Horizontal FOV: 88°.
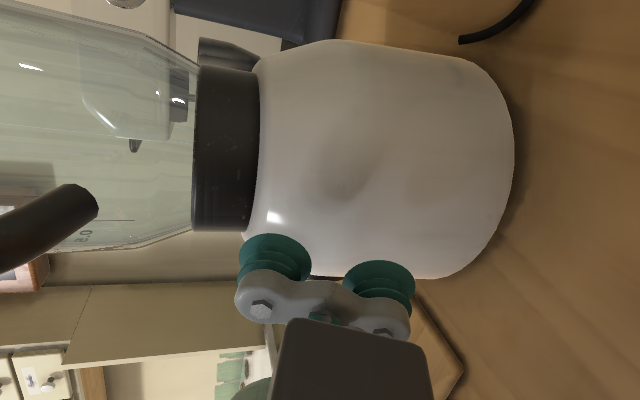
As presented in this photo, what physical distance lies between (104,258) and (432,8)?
1.077 meters

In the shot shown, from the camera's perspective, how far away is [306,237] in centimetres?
18.1

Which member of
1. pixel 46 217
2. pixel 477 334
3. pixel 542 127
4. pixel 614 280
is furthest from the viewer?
pixel 477 334

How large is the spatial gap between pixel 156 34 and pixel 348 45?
40.4 cm

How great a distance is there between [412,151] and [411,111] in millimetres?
21

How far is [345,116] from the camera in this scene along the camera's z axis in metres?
0.164

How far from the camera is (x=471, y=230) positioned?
19.4 centimetres

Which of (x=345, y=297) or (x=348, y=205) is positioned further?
(x=348, y=205)

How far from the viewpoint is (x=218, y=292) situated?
109.6 cm

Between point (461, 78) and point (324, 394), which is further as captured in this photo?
point (461, 78)

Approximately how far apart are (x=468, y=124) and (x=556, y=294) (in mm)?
100

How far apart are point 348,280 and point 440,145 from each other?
0.281 ft

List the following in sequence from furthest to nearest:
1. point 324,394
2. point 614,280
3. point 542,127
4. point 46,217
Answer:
point 542,127, point 614,280, point 46,217, point 324,394

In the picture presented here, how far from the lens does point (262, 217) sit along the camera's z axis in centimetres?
17.9

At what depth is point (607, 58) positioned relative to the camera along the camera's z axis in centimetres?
15.8

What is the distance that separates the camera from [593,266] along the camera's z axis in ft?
0.523

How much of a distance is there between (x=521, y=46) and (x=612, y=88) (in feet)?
0.207

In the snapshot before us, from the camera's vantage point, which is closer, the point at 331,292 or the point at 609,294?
the point at 331,292

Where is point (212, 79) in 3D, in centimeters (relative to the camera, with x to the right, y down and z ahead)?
(-5.7, -6.4, 17.7)

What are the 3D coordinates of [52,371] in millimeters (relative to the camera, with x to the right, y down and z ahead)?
(-686, 440, 859)

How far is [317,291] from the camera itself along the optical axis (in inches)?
4.94

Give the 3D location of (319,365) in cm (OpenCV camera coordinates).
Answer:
(0.0, 3.2, 6.4)

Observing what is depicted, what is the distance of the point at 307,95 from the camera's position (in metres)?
0.169
